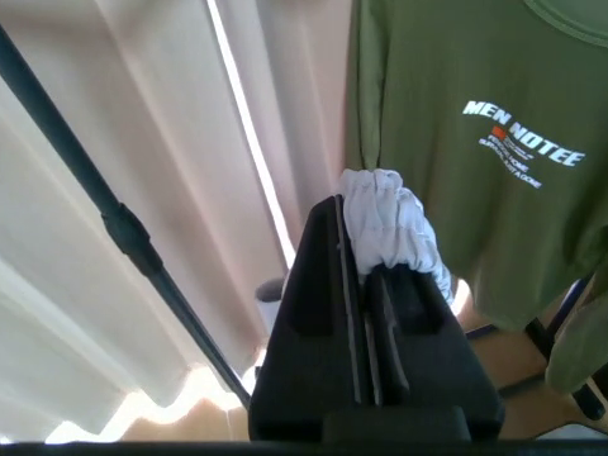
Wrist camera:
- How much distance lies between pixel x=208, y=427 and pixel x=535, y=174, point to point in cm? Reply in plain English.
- Straight line: 97.3 cm.
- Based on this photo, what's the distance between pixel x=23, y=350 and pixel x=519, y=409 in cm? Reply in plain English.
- About 110.6 cm.
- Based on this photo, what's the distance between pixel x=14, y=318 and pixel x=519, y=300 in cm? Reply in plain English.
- The distance is about 86.2 cm.
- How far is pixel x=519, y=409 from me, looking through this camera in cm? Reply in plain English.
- 100.1 cm, roughly.
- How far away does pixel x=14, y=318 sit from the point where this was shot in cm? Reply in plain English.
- That's 73.9 cm.
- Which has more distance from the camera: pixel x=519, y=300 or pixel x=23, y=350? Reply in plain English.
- The more distant is pixel x=23, y=350.
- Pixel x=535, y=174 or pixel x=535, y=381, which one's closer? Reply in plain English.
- That's pixel x=535, y=174.
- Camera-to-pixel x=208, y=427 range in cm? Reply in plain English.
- Its depth is about 106.7 cm.
